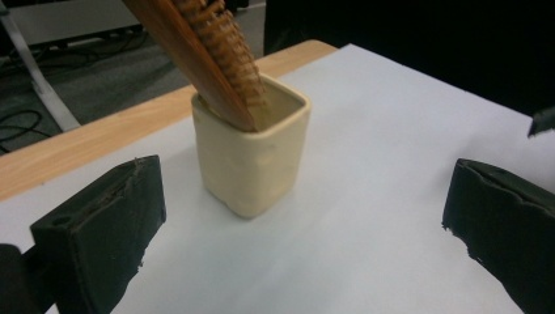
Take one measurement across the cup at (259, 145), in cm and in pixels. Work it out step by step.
True span ≈ 9.7 cm
Endpoints: (198, 152), (303, 141)
Span in pixels = sqrt((303 - 198)^2 + (152 - 141)^2) = 106 px
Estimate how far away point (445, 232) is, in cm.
29.4
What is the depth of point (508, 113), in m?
0.480
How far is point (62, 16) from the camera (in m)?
1.270
